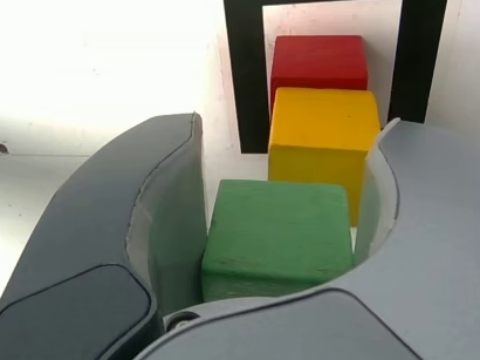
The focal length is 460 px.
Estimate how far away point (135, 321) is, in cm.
6.7
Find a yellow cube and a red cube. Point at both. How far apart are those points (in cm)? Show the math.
Yellow cube: pixel (324, 129), depth ≈ 16.7 cm
Red cube: pixel (312, 62), depth ≈ 19.8 cm
Gap in the image plane ≈ 3.1 cm
Depth gap = 19.8 − 16.7 = 3.1 cm
Distance = √(gap in the image plane² + depth gap²) = √(3.1² + 3.1²) = 4.4 cm
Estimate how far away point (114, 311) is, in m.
0.068
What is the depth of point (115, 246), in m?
0.078
